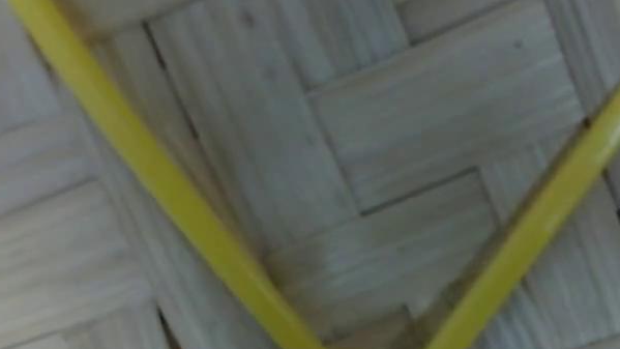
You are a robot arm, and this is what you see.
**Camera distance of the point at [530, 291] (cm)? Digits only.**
11.5

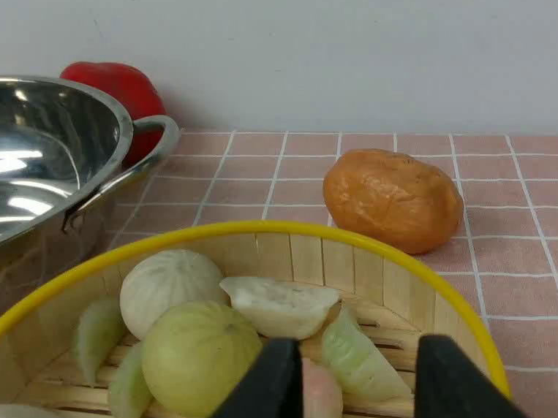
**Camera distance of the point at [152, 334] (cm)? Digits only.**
29.4

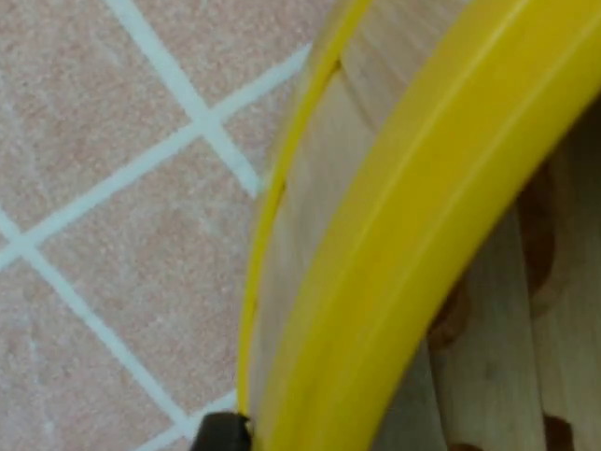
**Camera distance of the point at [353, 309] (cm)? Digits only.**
7.0

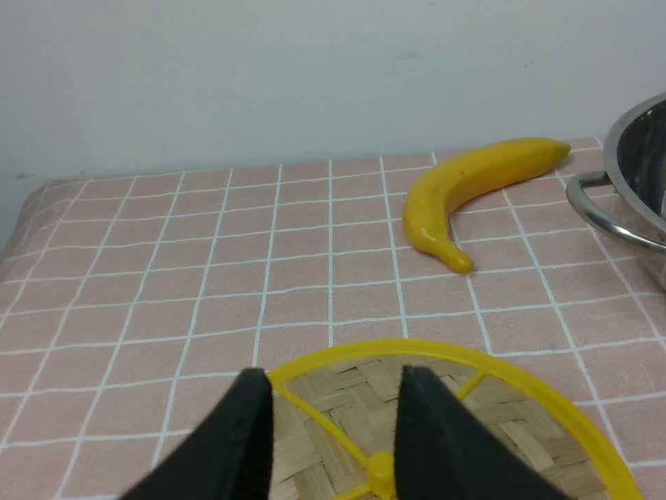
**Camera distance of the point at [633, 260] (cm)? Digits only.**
41.8

